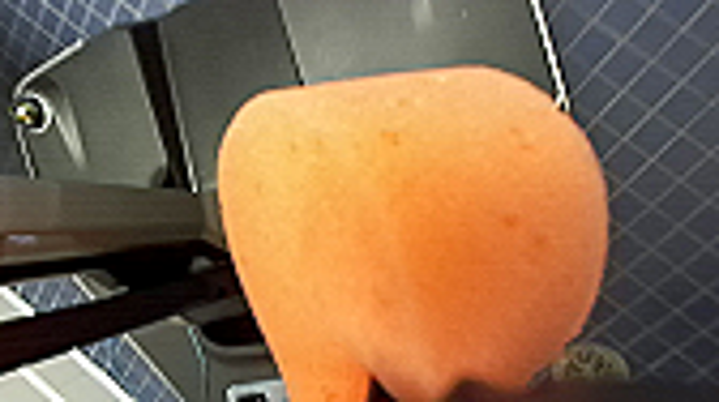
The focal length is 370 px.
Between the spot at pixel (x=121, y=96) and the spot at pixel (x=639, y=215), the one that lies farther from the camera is the spot at pixel (x=639, y=215).
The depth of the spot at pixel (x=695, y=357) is 62.9 cm.
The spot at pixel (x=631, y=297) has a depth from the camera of 62.7 cm.
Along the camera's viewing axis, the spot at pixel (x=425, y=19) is 35.2 cm out.
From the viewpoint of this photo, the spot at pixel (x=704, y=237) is 58.4 cm away.
